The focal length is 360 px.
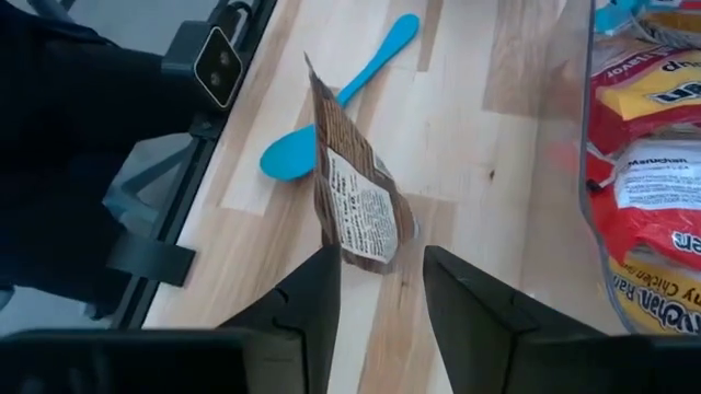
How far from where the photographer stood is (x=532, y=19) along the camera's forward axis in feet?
0.919

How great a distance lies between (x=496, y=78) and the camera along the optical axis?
10.41 inches

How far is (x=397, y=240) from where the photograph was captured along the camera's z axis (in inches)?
7.27

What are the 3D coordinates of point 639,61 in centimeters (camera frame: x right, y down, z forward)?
(15.7, -7.4, 19.1)

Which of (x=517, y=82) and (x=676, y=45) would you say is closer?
(x=676, y=45)

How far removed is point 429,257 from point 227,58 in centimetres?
22.7

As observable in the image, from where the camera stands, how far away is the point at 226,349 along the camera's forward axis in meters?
0.034

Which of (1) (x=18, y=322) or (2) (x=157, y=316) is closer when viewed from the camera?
(2) (x=157, y=316)

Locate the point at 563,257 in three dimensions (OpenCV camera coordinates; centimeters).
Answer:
(13.0, 3.6, 21.6)

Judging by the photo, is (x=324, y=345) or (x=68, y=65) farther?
(x=68, y=65)

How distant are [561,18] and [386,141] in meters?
0.171

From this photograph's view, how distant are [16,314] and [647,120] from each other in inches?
57.94

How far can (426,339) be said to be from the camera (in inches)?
8.19

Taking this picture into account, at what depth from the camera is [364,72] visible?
271mm

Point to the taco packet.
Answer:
[356,213]

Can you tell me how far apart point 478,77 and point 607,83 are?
9.1cm

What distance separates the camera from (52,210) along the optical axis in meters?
0.574

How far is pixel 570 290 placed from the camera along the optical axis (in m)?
0.209
